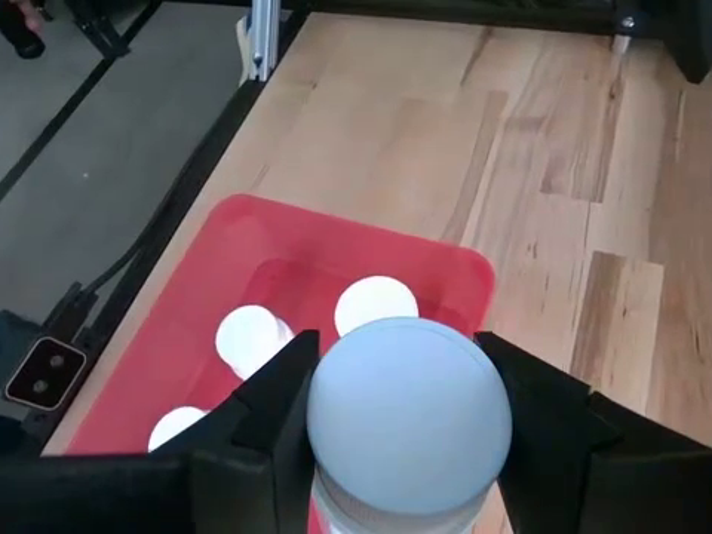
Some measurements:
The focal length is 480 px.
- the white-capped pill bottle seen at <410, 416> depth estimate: 7.8 cm
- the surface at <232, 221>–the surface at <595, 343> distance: 24.6 cm
